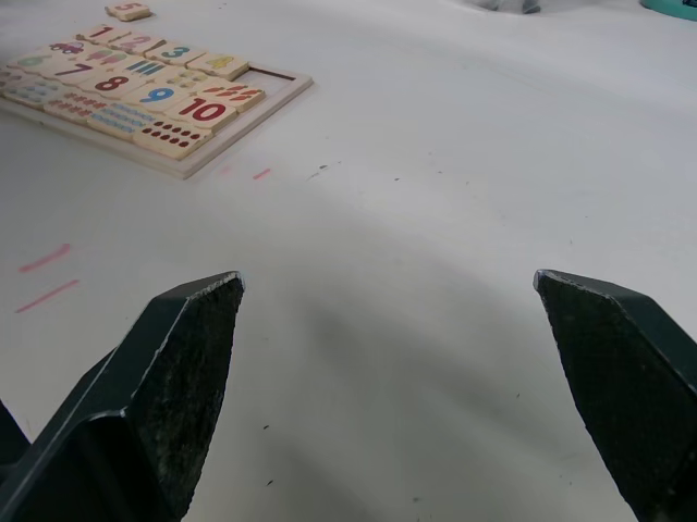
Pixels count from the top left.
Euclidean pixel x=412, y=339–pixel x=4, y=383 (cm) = 13
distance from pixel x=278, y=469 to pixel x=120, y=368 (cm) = 7
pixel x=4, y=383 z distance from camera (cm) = 13
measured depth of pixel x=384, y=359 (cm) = 14
